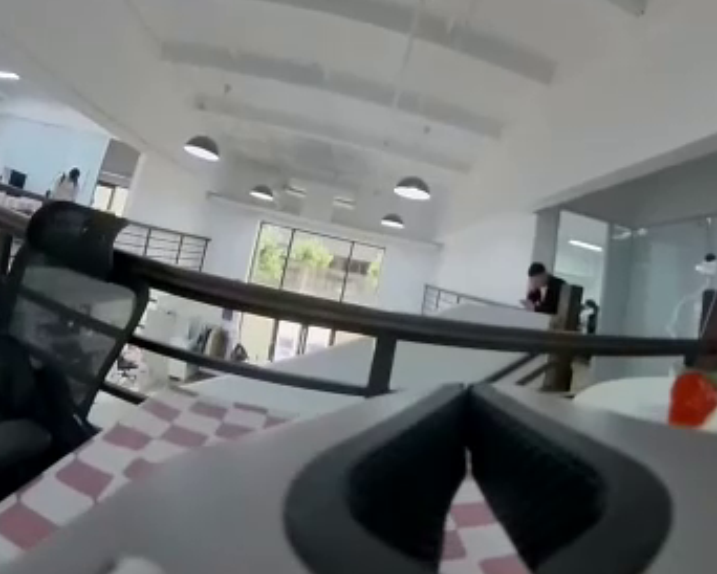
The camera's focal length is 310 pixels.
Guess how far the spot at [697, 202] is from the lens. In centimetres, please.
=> around 198.7 centimetres
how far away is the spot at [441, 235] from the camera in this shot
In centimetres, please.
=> around 575.9 centimetres
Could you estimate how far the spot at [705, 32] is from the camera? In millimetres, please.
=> around 738 millimetres
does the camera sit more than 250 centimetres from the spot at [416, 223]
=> yes
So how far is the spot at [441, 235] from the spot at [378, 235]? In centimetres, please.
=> around 119.1 centimetres
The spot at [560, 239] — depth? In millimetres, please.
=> around 3737 millimetres
